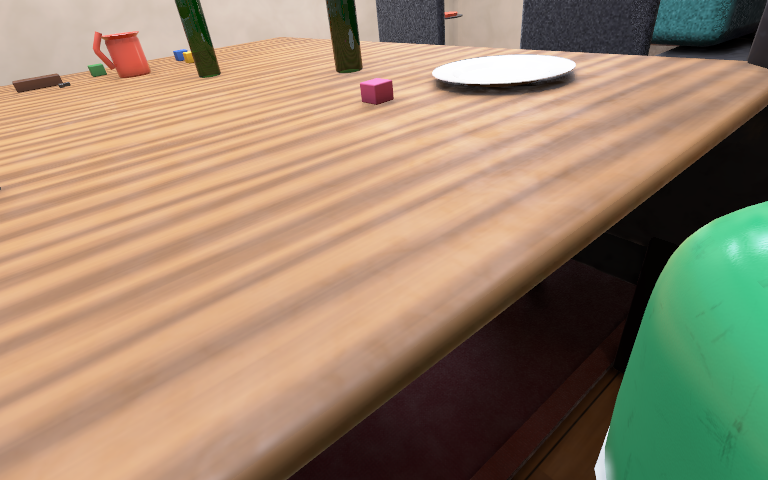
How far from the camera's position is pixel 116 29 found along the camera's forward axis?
3307mm

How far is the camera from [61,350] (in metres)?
0.264

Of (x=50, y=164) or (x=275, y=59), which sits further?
(x=275, y=59)

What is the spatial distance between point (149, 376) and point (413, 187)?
27.8cm

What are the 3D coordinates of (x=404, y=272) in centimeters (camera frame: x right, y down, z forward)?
(1.5, 2.4, 29.9)

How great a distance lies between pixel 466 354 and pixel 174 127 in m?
0.898

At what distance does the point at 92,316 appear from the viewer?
291mm

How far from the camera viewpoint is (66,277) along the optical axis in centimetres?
33.8

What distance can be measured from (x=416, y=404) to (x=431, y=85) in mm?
748

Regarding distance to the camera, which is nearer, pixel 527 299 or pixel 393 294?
pixel 393 294

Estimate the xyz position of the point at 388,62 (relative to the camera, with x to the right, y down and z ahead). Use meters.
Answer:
(0.012, -0.456, 1.054)

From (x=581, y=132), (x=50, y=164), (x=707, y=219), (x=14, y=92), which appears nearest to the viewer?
(x=581, y=132)

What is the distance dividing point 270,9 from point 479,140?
4245mm

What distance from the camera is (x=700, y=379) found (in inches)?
3.65

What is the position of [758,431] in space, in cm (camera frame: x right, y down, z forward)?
(7.0, 3.6, 7.6)

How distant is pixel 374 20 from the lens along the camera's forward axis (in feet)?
15.549

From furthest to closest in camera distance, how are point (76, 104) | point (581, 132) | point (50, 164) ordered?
point (76, 104)
point (50, 164)
point (581, 132)

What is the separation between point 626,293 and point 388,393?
4.287ft

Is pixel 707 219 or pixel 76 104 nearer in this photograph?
pixel 707 219

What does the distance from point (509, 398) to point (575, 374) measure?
188 mm

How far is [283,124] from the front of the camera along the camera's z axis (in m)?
0.661

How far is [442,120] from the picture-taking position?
1.958ft

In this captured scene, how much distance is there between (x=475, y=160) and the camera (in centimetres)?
46.1
